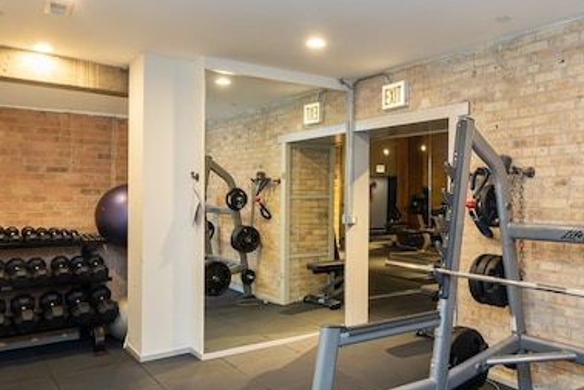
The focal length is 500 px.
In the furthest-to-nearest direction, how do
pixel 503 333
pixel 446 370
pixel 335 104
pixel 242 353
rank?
pixel 335 104, pixel 242 353, pixel 503 333, pixel 446 370

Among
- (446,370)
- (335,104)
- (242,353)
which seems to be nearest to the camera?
(446,370)

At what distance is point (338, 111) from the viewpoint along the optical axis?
17.2 feet

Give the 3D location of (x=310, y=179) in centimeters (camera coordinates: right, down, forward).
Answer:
(25, -19, 621)

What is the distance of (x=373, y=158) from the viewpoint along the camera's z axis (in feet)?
18.7

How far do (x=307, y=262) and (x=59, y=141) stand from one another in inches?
121

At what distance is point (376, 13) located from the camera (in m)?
3.09

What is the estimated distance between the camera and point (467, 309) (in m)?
3.78

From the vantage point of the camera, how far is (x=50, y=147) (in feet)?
18.4

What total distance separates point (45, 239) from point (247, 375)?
2285 millimetres

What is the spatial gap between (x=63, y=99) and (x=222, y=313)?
2.73 metres

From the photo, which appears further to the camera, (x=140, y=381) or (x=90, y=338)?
(x=90, y=338)

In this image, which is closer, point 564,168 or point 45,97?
point 564,168

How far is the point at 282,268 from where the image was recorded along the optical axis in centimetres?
607

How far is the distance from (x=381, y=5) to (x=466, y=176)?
1.16m

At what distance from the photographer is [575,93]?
2997 millimetres

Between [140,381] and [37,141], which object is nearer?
[140,381]

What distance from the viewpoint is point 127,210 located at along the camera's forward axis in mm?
4954

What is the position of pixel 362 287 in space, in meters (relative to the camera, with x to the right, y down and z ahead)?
(0.74, 0.95, 5.08)

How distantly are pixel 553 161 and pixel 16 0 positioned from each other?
11.3 ft

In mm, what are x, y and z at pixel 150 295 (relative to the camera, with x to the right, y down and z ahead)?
(-1131, 818, 4243)

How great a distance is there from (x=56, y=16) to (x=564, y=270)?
3.65 metres

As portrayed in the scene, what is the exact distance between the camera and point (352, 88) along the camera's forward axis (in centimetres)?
499
